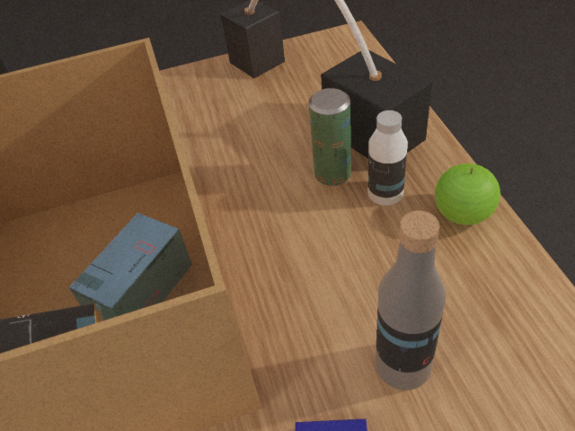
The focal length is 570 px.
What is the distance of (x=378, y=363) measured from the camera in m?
0.596

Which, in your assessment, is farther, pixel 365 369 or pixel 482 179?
pixel 482 179

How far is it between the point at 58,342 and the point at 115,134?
413 millimetres

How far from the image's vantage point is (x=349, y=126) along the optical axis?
74.3 centimetres

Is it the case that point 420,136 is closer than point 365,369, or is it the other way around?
point 365,369

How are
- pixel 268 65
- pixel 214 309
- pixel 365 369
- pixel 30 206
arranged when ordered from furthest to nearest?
1. pixel 268 65
2. pixel 30 206
3. pixel 365 369
4. pixel 214 309

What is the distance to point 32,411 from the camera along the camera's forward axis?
47.1 centimetres

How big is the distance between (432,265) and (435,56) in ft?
6.682

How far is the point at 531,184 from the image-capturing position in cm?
180.8

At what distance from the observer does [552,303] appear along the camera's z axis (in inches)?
25.61

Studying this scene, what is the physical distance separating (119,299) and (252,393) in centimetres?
17.8

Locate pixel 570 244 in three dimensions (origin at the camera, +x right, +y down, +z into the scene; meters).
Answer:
(0.812, 0.084, 1.639)

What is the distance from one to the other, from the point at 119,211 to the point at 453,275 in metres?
0.463

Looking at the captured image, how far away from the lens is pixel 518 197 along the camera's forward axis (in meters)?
1.775

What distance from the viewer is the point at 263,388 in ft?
2.018

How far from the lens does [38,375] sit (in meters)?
0.439

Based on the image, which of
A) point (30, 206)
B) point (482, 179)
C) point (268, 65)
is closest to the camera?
point (482, 179)

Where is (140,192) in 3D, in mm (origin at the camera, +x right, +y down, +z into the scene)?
(-214, -33, 832)

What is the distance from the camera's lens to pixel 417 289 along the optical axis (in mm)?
481

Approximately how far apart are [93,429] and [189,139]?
500mm

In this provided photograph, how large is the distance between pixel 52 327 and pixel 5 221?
1.185 feet

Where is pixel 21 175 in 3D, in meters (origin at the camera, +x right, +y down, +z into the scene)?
(-0.361, -0.054, 0.772)

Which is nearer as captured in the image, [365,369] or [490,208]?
[365,369]
